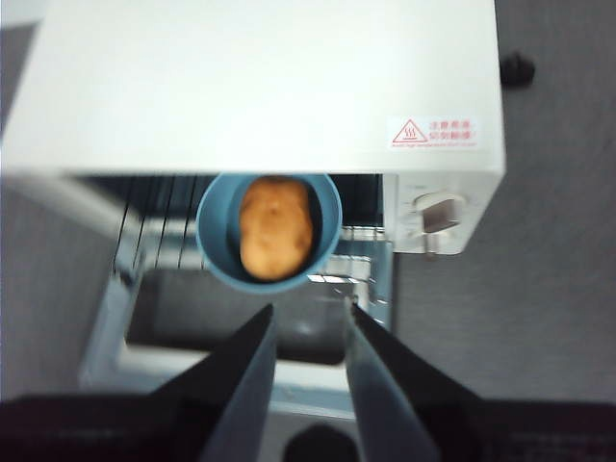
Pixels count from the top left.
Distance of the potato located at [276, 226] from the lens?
~13.4in

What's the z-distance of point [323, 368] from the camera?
~15.4in

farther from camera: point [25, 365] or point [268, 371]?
point [25, 365]

